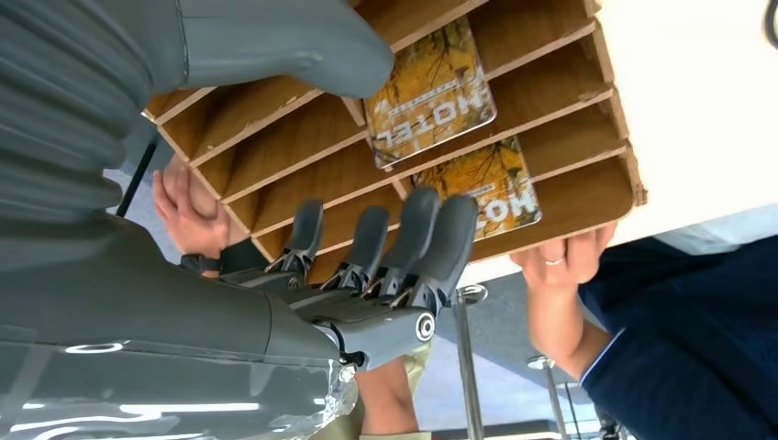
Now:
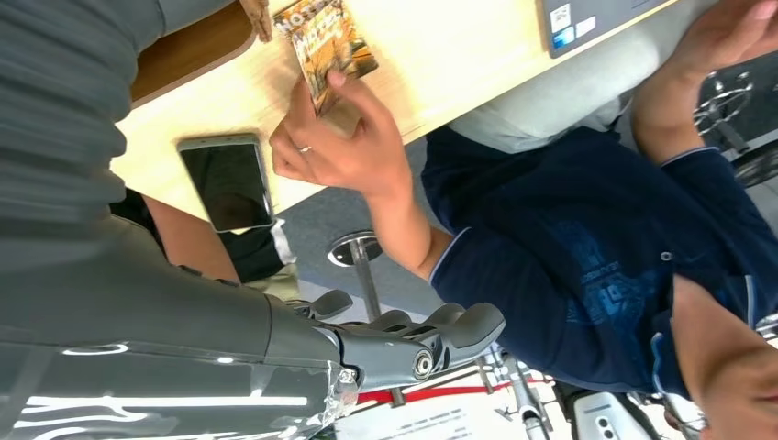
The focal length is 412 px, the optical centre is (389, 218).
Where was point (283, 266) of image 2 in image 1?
hidden
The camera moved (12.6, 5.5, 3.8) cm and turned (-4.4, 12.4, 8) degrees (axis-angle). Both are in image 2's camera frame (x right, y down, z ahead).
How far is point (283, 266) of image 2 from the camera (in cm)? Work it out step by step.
In image 1: hidden, so can't triangulate
Depth by eye ≈ 87.3 cm
